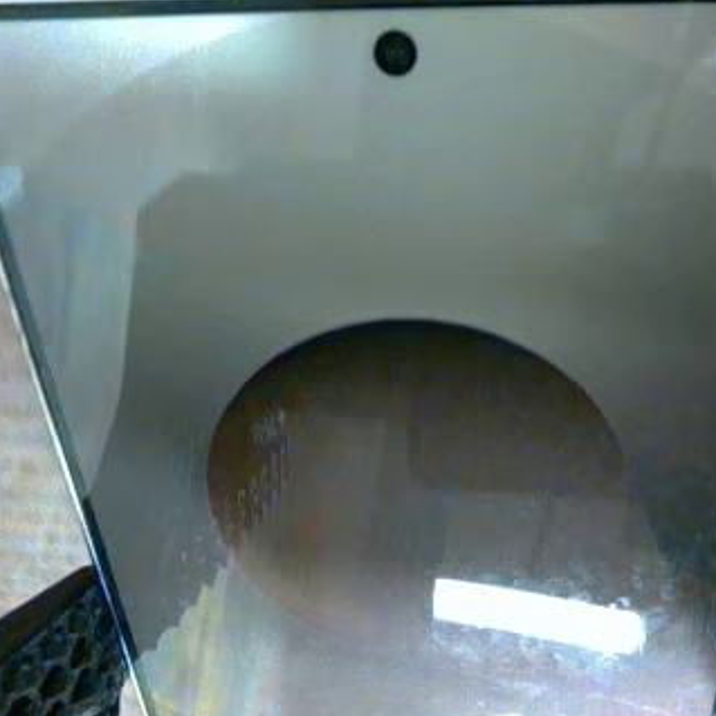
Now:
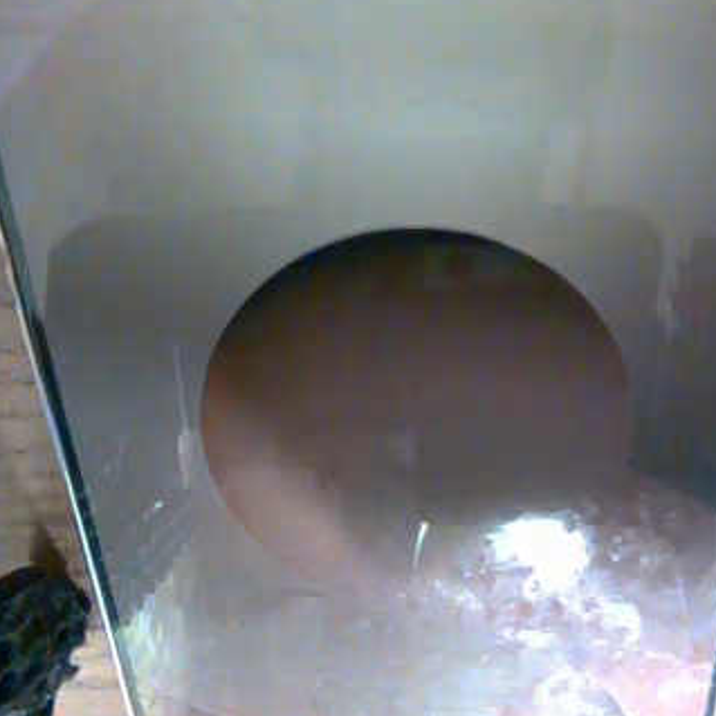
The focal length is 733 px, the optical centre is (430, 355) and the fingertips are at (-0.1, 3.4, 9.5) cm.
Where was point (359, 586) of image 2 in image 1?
[363, 635]
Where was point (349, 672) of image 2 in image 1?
[353, 708]
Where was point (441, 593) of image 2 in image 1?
[439, 645]
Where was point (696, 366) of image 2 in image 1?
[691, 452]
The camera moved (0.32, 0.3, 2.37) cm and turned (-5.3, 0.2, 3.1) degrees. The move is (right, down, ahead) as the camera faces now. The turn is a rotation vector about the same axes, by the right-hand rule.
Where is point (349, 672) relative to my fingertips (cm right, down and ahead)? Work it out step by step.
Match in image 1: (353, 708)
Lens distortion: small
With the camera's turn undone = (353, 708) rotated by (5.3, -0.2, -3.1) degrees = (370, 631)
Shift in y = 631 - 672 = -41 px
Pixels from centre = 631 - 355 = 276 px
Depth = (focal length · move down - pixels from centre · move ahead) / shift = (733 · 0.3 - 276 · 2.37) / (-41) = (219.9 - 654.12) / (-41) = -434.22 / (-41) = 10.6 cm
Right of the camera = (x - centre x) · depth / focal length = (349 - 430) · 10.6 / 733 = -1.2 cm
Down from the camera = (y - centre y) · depth / focal length = (672 - 355) · 10.6 / 733 = 4.6 cm
Offset = (right, down, depth) - fingertips = (-1.2, 4.6, 10.6) - (-0.1, 3.4, 9.5) = (-1.1, 1.2, 1.1) cm
Is that point where the fingertips would close? maybe
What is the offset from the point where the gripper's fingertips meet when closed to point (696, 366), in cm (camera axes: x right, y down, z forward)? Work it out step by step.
Match in image 1: (691, 452)
Lens distortion: small
With the camera's turn undone = (691, 452) rotated by (5.3, -0.2, -3.1) degrees = (689, 370)
Shift in x = 689 - 696 = -7 px, too small to triangulate
Estimated depth ≈ 8.5 cm
Right of the camera = (x - centre x) · depth / focal length = (696 - 430) · 8.5 / 733 = 3.1 cm
Down from the camera = (y - centre y) · depth / focal length = (366 - 355) · 8.5 / 733 = 0.1 cm
Offset = (right, down, depth) - fingertips = (3.1, 0.1, 8.5) - (-0.1, 3.4, 9.5) = (3.2, -3.3, -1.0) cm
Is that point where the fingertips would close? no
